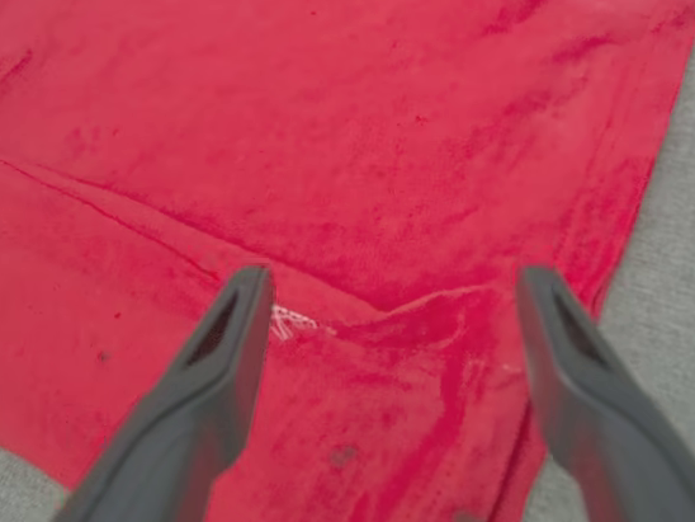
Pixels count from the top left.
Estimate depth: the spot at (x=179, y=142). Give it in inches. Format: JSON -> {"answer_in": 9}
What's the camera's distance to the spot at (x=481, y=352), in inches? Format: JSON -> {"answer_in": 6}
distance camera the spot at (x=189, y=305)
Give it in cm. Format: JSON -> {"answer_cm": 18}
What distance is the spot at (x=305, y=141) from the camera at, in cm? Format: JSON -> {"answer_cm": 21}
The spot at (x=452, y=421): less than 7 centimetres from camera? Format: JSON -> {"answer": false}
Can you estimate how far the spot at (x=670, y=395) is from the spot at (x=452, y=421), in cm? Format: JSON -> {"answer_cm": 6}
